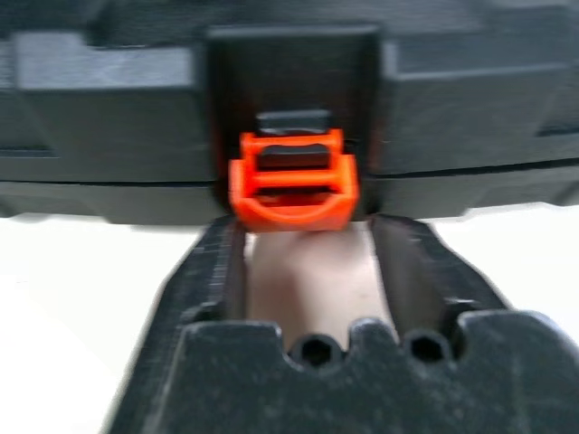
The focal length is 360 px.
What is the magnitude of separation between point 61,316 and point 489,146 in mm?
124

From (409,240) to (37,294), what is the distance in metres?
0.106

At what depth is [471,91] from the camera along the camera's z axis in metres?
0.073

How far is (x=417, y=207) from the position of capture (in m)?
0.106

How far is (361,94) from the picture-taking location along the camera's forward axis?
0.081 metres

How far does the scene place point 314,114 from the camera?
0.085 meters

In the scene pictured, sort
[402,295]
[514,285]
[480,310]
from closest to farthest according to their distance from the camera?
[480,310] → [402,295] → [514,285]

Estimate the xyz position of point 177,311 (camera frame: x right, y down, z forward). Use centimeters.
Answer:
(-1.9, 1.7, 6.2)

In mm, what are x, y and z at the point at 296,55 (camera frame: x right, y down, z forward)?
(2, -33, 75)

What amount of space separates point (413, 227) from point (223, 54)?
0.060 meters

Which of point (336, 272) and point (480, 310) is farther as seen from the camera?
point (336, 272)

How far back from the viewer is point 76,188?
0.306 ft

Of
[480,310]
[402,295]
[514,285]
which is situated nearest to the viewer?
[480,310]

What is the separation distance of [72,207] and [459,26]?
0.115 m

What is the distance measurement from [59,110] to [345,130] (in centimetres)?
6.4

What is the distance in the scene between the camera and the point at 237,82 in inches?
3.09

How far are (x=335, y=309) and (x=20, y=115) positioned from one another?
91 mm

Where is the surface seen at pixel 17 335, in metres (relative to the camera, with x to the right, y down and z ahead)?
(-0.076, 0.035, 0.100)

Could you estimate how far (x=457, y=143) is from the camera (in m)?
0.084

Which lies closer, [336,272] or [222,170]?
[222,170]

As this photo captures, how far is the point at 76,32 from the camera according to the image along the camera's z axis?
0.071 metres

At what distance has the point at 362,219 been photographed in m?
0.111
